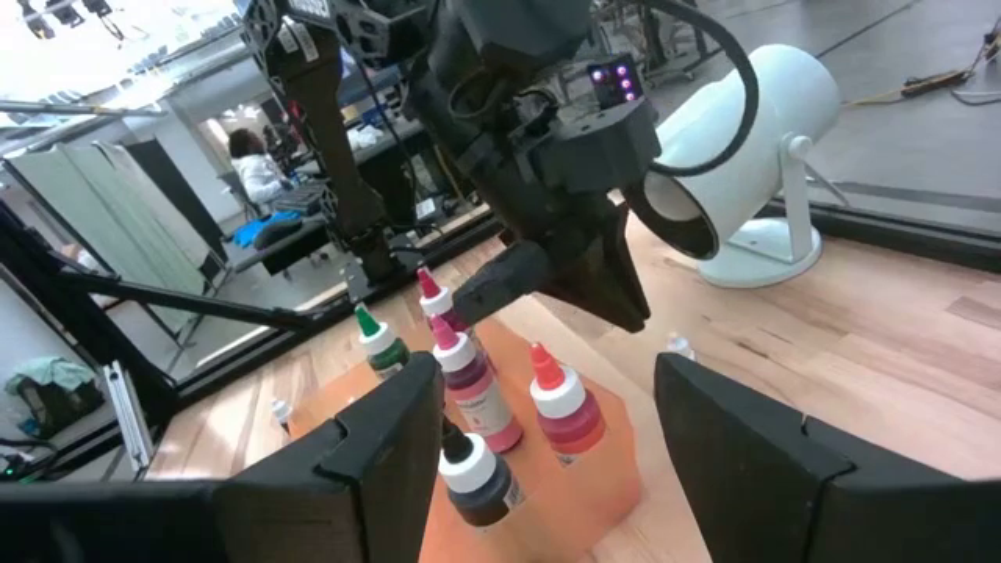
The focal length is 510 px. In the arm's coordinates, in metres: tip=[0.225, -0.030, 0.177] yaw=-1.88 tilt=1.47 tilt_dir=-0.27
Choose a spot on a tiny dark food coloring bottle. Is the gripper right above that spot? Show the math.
Tiny dark food coloring bottle: pixel (485, 491)
Going straight down, the gripper lands: below the image
Error right in the image ≈ -0.067 m
Error up in the image ≈ 0.088 m
Image right, in the arm's axes = (cos(yaw), sin(yaw)) = (cos(-1.88), sin(-1.88)) = (-0.304, -0.953)
Image up, in the arm's axes = (-sin(yaw), cos(yaw)) = (0.953, -0.304)
Move = error right × image right + error up × image up = -0.067 × (-0.304, -0.953) + 0.088 × (0.953, -0.304) = (0.104, 0.037) m
Target = tip + move = (0.225, -0.030) + (0.104, 0.037) = (0.329, 0.007) m
Distance to move = √(0.104² + 0.037²) = 0.110 m
Lined up (within 0.02 m)? 0.110 ≥ 0.02, so no
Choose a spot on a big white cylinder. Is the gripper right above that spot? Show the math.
Big white cylinder: pixel (721, 196)
Going straight down, the gripper lands: below the image
Error right in the image ≈ 0.121 m
Error up in the image ≈ 0.257 m
Image right, in the arm's axes = (cos(yaw), sin(yaw)) = (cos(-1.88), sin(-1.88)) = (-0.304, -0.953)
Image up, in the arm's axes = (-sin(yaw), cos(yaw)) = (0.953, -0.304)
Move = error right × image right + error up × image up = 0.121 × (-0.304, -0.953) + 0.257 × (0.953, -0.304) = (0.208, -0.193) m
Target = tip + move = (0.225, -0.030) + (0.208, -0.193) = (0.433, -0.223) m
Distance to move = √(0.208² + (-0.193)²) = 0.284 m
Lined up (within 0.02 m)? 0.284 ≥ 0.02, so no
